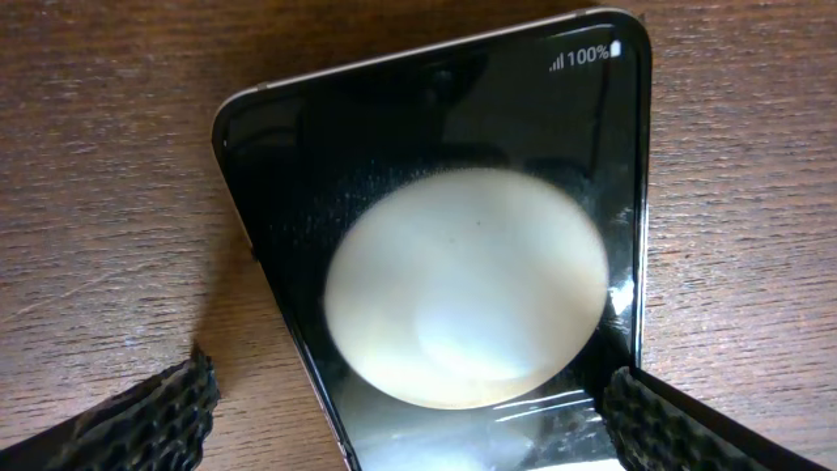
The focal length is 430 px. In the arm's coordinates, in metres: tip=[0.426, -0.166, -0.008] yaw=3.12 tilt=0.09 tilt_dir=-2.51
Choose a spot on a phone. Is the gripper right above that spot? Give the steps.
Phone: pixel (521, 98)
Going straight down, the gripper lands at: (415, 386)
Gap right in the picture ≈ 0.018 m
Gap up in the picture ≈ 0.061 m
Picture right, in the arm's axes = (cos(yaw), sin(yaw)) = (cos(3.12), sin(3.12)) = (-1.000, 0.022)
Picture up, in the arm's axes = (-sin(yaw), cos(yaw)) = (-0.022, -1.000)
Move = gap right × picture right + gap up × picture up = 0.018 × (-1.000, 0.022) + 0.061 × (-0.022, -1.000) = (-0.019, -0.061) m
Goal = tip + move = (0.426, -0.166) + (-0.019, -0.061) = (0.407, -0.227) m
Length of the move = √((-0.019)² + (-0.061)²) = 0.064 m
Lined up (within 0.02 m)? 0.064 ≥ 0.02, so no
